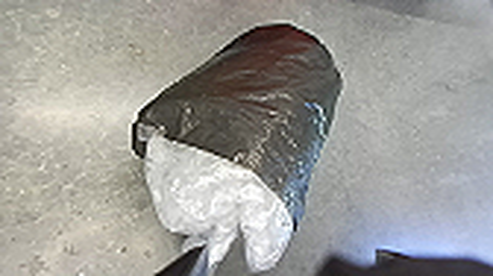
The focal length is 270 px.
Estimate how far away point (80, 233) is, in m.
0.44
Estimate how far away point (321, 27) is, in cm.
79.0
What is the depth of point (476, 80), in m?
1.07
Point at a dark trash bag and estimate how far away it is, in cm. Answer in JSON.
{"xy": [245, 110], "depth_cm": 33.4}
